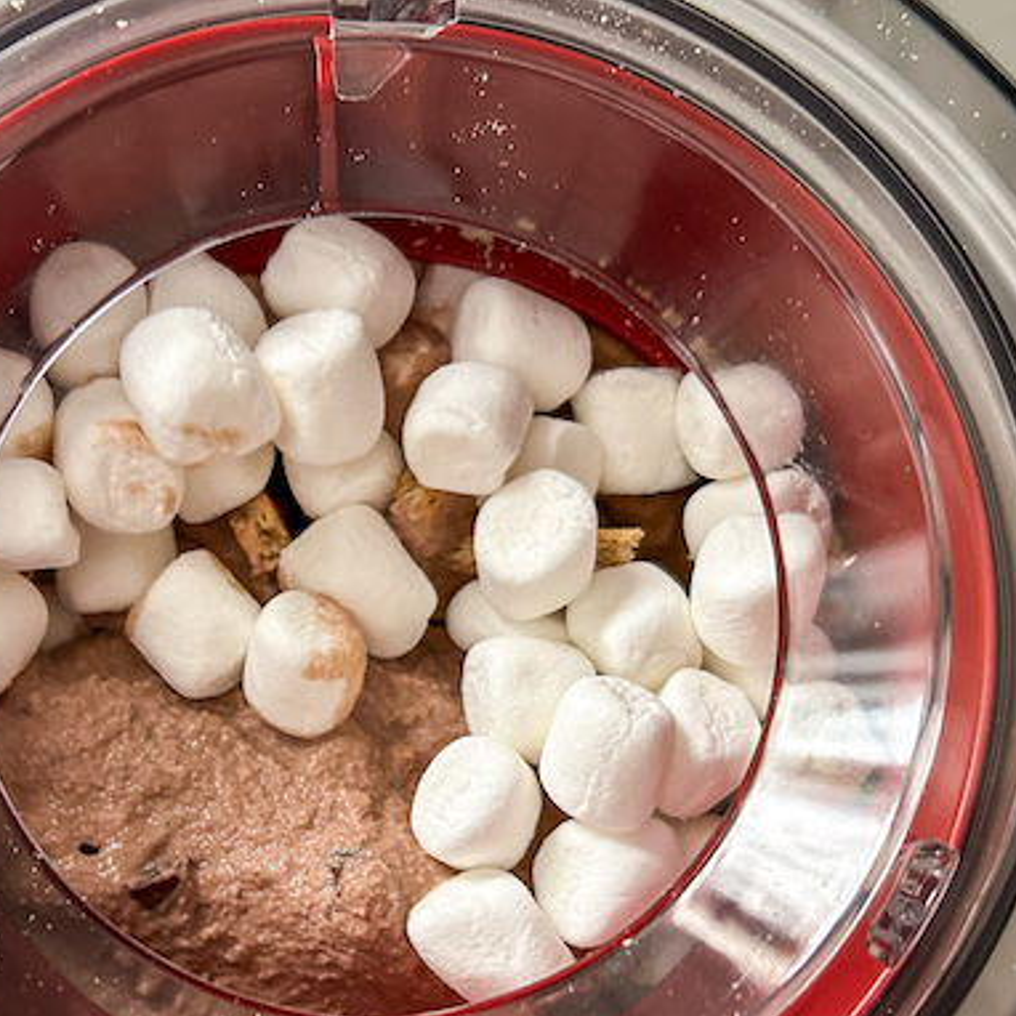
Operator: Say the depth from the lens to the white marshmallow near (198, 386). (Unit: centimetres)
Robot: 20.7 centimeters
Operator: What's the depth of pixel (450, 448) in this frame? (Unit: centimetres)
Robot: 21.5 centimeters
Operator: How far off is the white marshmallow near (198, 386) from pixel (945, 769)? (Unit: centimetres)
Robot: 6.8 centimeters
